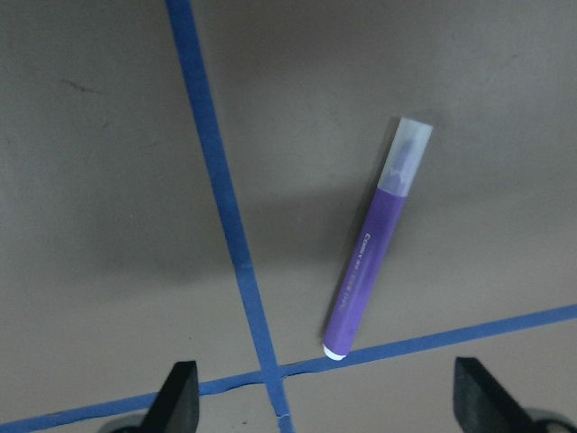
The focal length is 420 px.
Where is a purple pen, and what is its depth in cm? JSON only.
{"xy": [411, 137], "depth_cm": 19.6}
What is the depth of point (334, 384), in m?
0.242
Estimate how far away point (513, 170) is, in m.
0.207
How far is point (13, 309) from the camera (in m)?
0.210
